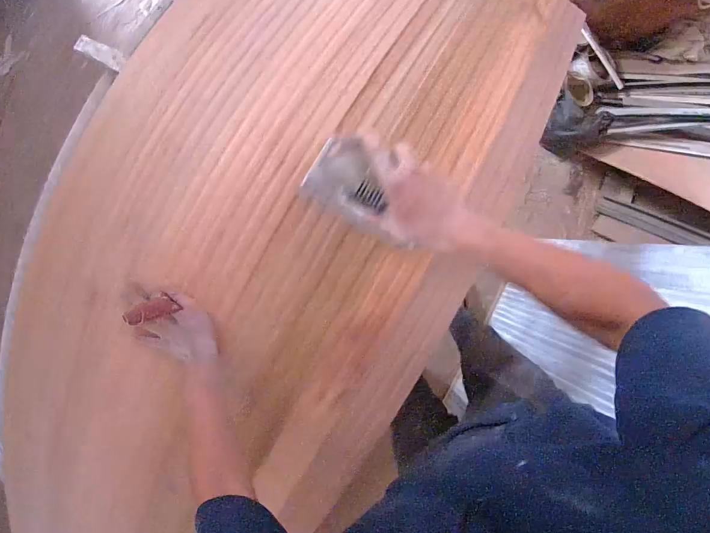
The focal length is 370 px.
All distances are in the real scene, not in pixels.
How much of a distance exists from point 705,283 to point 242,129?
981mm

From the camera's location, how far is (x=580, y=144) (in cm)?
123.1

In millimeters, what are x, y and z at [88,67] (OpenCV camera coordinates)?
(-1195, -820, 1124)

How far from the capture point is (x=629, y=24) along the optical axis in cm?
93.5

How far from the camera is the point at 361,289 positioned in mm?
564

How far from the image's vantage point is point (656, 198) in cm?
112.8

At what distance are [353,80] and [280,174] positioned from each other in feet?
0.639

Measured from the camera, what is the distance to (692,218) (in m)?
0.998

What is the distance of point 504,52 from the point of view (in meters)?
0.566

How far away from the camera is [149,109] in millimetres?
512

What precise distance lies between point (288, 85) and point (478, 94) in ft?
1.062

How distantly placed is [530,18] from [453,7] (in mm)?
182

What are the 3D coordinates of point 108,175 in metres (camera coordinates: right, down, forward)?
(-0.421, -0.141, 0.511)

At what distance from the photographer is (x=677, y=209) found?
104.4 centimetres

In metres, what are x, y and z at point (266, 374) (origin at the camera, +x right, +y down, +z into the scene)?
(-0.141, 0.173, 0.561)

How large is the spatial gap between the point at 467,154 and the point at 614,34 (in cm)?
122.1

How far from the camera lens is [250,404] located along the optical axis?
562 mm

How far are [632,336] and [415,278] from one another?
13.81 inches
